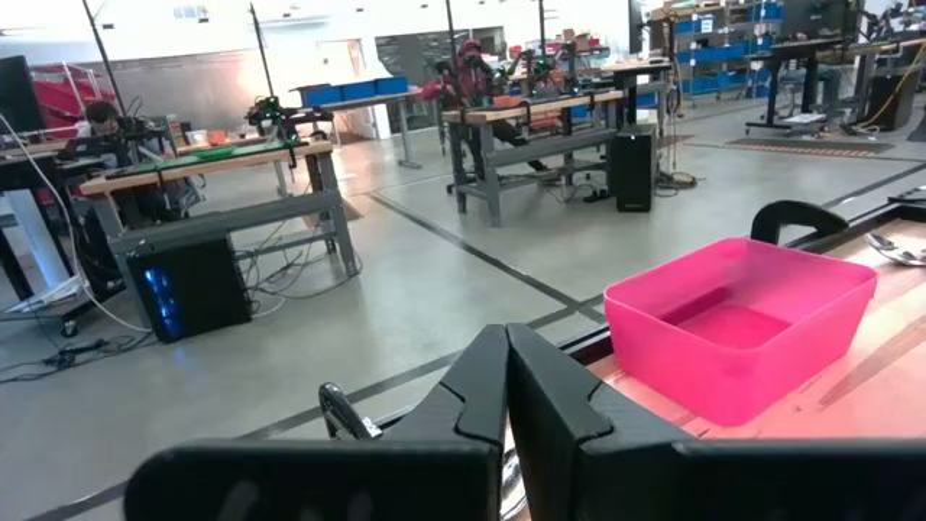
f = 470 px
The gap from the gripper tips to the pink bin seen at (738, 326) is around 15.8 inches.
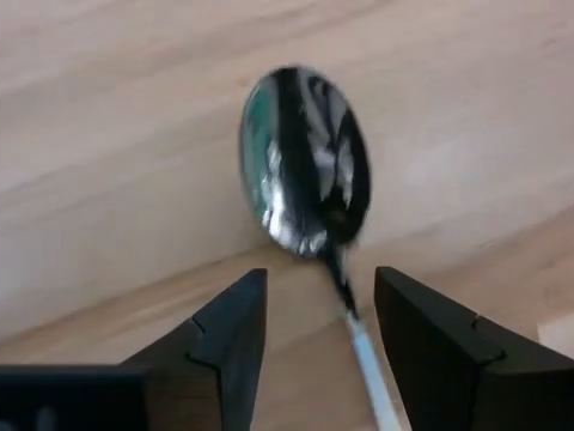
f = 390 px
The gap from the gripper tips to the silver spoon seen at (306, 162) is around 1.4 inches.
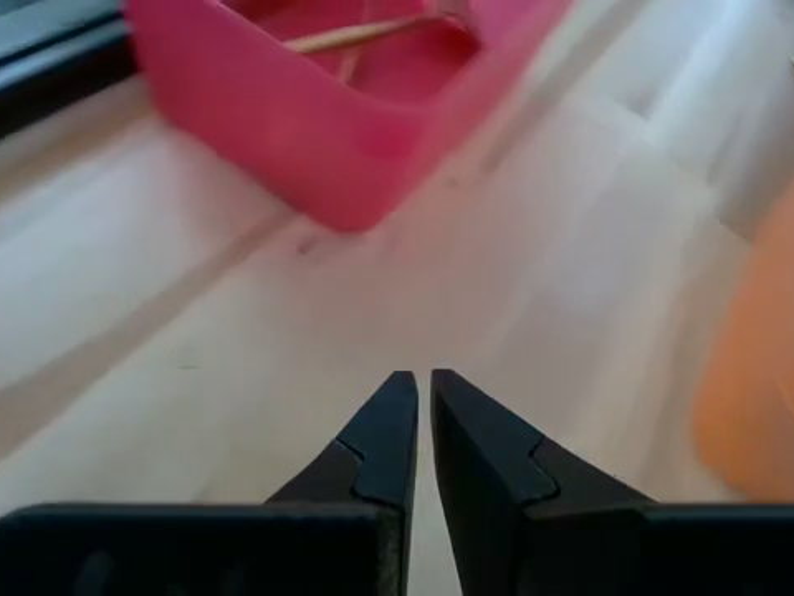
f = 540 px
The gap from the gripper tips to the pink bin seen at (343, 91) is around 3.4 inches.
